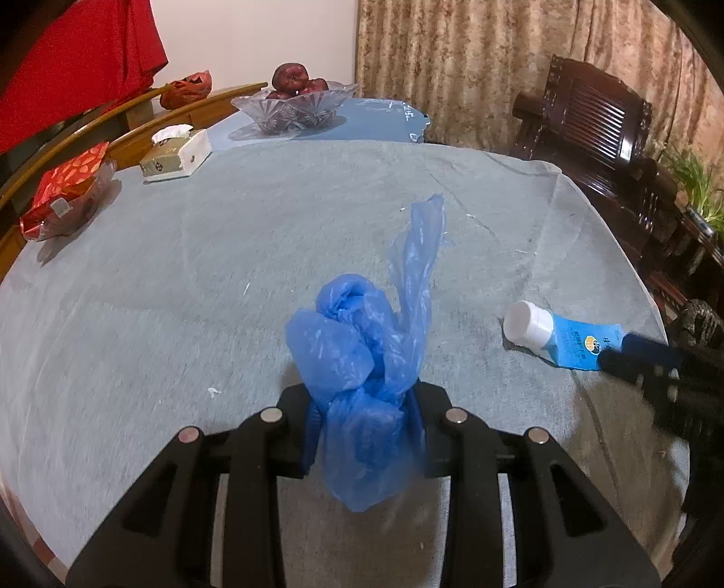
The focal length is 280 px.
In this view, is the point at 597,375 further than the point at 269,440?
Yes

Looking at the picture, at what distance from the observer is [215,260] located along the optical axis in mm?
218

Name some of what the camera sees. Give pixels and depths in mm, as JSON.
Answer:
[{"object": "crumpled blue plastic bag", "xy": [362, 358], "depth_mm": 92}, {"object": "grey tablecloth", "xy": [181, 294], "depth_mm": 192}]

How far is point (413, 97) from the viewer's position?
5.772ft

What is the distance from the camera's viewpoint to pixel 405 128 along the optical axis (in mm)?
513

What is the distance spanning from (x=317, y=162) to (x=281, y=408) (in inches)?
13.18

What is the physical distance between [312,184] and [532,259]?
249mm

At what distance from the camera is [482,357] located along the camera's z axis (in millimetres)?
161

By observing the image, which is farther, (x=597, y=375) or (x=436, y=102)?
(x=436, y=102)

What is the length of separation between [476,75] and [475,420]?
7.244ft

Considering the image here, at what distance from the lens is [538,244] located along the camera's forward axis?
0.780 feet

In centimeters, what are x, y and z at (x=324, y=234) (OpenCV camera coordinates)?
(-3.5, -5.4, 23.8)

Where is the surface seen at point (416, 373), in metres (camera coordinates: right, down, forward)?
(0.018, 0.027, 0.095)

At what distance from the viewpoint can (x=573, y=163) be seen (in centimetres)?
102.8

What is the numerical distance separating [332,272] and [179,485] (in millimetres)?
176

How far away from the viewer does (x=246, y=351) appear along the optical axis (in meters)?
0.162

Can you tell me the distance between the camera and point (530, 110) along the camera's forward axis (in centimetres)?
80.2

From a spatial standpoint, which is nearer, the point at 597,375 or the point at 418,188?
the point at 597,375
